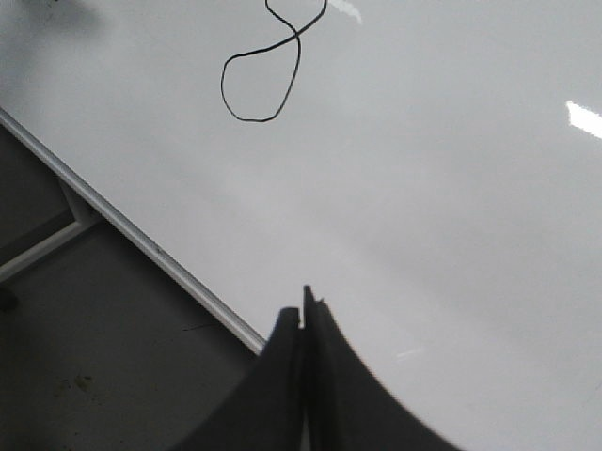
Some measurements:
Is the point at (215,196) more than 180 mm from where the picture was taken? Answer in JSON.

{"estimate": true}

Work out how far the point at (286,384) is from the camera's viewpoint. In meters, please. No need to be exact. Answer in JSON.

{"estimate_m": 0.08}

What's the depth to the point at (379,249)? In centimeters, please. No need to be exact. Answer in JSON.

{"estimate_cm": 36}

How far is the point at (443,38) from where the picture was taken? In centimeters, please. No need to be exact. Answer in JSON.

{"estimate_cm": 31}

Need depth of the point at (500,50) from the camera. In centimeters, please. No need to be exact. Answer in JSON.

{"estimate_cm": 29}

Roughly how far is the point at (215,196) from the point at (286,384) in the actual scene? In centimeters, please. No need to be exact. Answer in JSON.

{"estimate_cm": 37}

